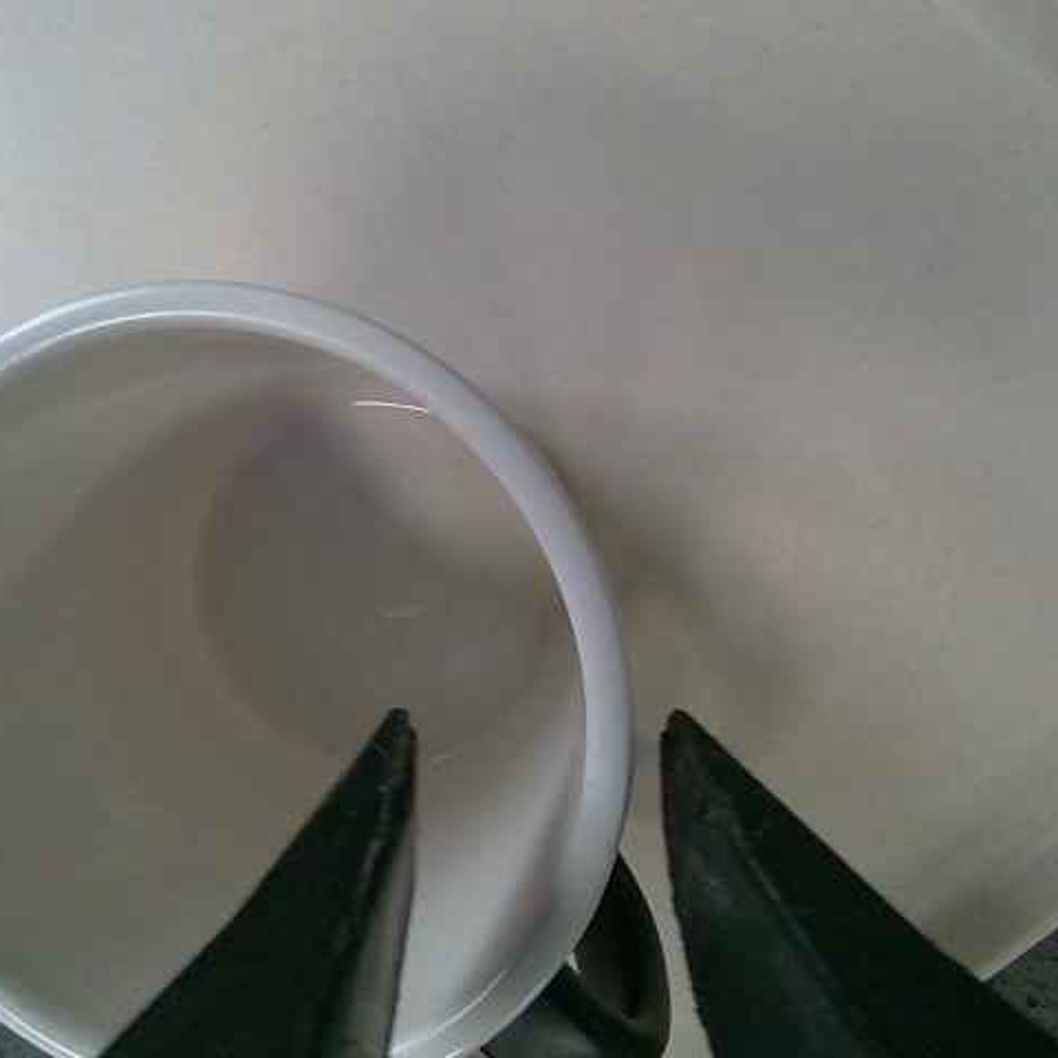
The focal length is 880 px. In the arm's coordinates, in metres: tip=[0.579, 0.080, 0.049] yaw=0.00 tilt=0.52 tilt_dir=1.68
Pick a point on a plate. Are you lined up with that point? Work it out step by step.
Plate: at (816, 333)
Spot straight below the gripper: (523, 649)
Offset right in the picture ≈ 0.054 m
Offset up in the picture ≈ 0.062 m
Picture right, in the arm's axes = (cos(yaw), sin(yaw)) = (cos(0.00), sin(0.00)) = (1.000, 0.000)
Picture up, in the arm's axes = (-sin(yaw), cos(yaw)) = (0.000, 1.000)
Move = offset right * picture right + offset up * picture up = 0.054 * (1.000, 0.000) + 0.062 * (0.000, 1.000) = (0.054, 0.062) m
New position = tip + move = (0.579, 0.080) + (0.054, 0.062) = (0.633, 0.142) m
Distance to move = sqrt(0.054^2 + 0.062^2) = 0.082 m
Lined up (within 0.02 m)? 0.082 >= 0.02, so no
